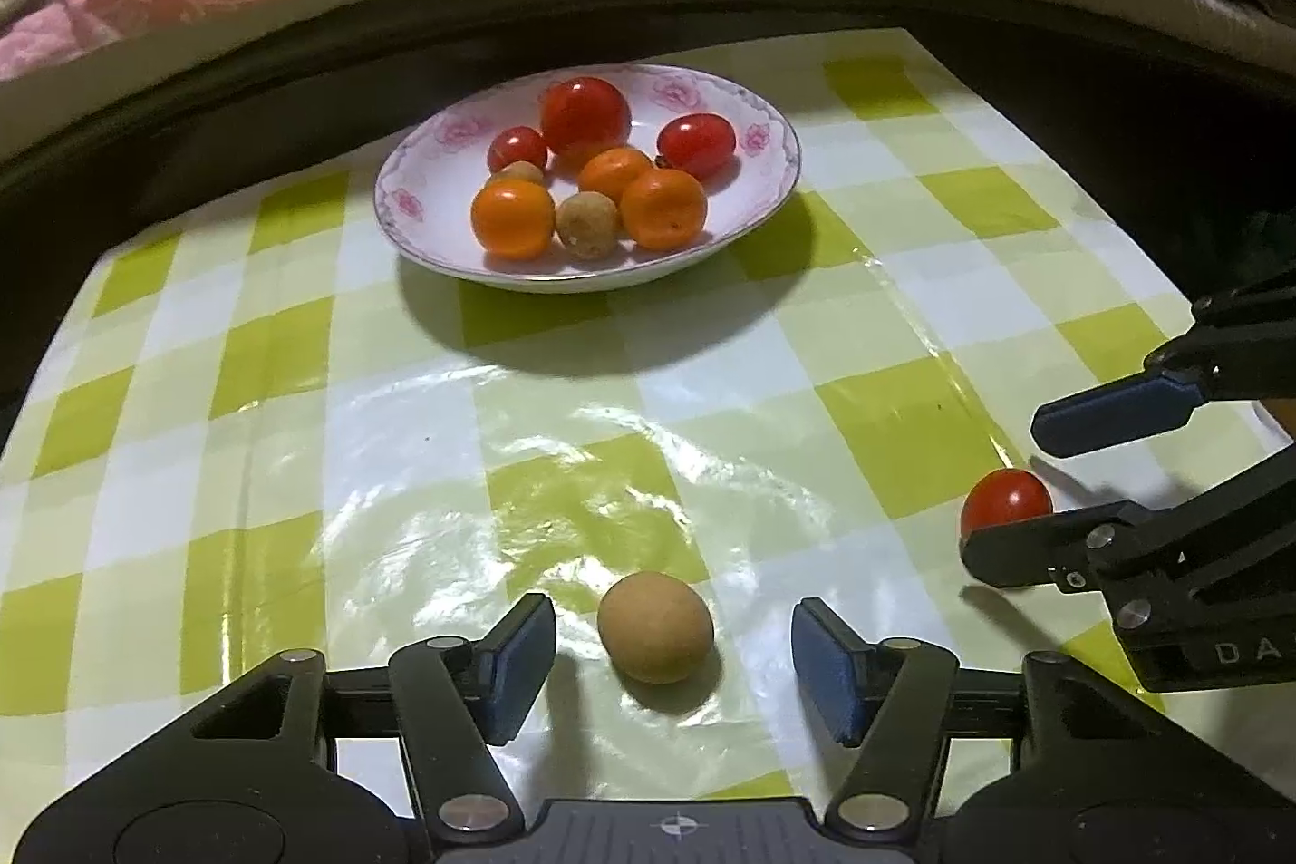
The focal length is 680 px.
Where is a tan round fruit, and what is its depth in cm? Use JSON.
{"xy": [654, 627], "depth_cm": 15.4}
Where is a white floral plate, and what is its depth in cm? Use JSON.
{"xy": [760, 114], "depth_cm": 28.2}
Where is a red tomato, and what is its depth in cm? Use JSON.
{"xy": [1006, 499], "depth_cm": 17.1}
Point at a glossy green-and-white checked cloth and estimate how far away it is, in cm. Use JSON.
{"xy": [588, 406], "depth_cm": 22.3}
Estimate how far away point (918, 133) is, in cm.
32.9
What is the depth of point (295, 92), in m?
0.294
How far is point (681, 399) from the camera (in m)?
0.224
